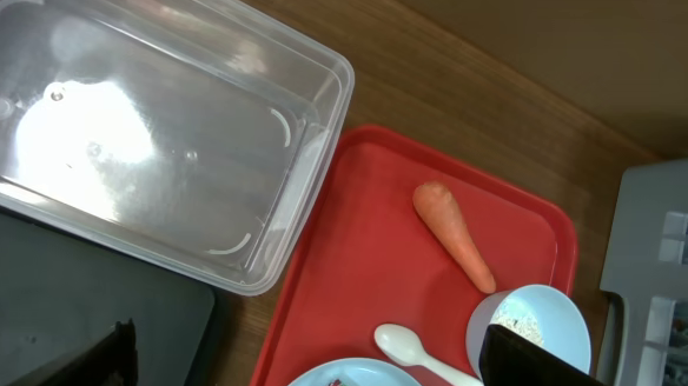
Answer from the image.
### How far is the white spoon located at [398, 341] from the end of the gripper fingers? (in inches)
Approx. 11.3 in.

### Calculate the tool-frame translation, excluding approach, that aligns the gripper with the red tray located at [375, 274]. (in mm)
Right 61 mm; down 148 mm.

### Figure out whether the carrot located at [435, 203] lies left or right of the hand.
Right.

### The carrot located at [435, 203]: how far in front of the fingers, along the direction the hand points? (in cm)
Approx. 25.6 cm.

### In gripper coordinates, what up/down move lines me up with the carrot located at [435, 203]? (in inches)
Down 3.2 in.

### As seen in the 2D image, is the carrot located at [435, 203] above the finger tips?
Yes.

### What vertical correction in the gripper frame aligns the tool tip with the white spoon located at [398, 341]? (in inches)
Down 7.7 in.

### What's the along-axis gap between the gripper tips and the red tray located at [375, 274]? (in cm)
Approx. 23.5 cm.

